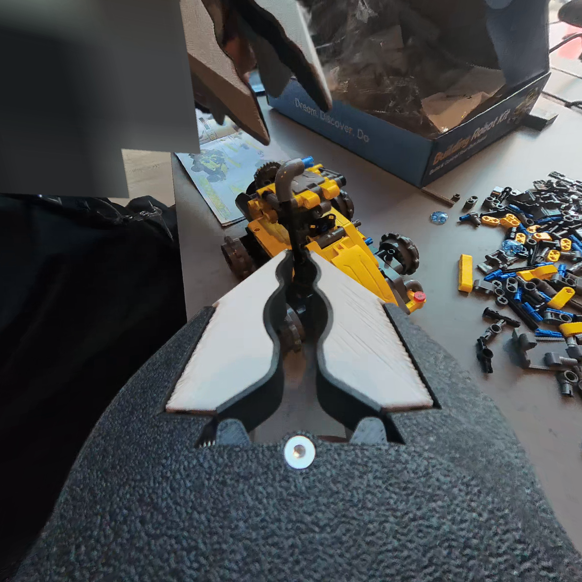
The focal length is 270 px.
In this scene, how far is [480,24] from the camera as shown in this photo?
21.9 centimetres

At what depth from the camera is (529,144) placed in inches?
12.93

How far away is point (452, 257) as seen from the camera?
0.240 m

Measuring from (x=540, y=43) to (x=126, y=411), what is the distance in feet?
1.506

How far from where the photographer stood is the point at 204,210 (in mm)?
311

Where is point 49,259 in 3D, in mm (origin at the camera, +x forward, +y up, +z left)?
(208, 24, 180)

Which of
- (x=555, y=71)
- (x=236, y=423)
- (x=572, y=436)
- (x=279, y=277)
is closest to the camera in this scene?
(x=236, y=423)

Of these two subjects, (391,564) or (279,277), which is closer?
(391,564)

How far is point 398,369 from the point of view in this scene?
7.3cm

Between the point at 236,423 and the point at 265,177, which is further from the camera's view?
the point at 265,177

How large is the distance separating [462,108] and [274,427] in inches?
14.04

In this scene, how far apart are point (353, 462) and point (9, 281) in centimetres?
24.3

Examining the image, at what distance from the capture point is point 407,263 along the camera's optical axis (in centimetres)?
20.8

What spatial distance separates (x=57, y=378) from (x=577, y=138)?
2.037ft

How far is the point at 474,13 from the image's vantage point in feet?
0.686

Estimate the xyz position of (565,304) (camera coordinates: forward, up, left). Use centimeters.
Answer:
(20.2, -1.1, -21.6)

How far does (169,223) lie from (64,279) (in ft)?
0.455

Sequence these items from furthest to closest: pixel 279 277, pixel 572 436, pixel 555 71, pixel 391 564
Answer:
1. pixel 555 71
2. pixel 572 436
3. pixel 279 277
4. pixel 391 564

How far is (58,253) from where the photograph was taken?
0.215m

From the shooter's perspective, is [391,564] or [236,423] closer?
[391,564]

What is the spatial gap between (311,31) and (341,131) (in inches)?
5.75

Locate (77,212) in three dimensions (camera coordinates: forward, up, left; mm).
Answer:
(236, 68, 183)

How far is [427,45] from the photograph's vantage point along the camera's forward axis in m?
0.317
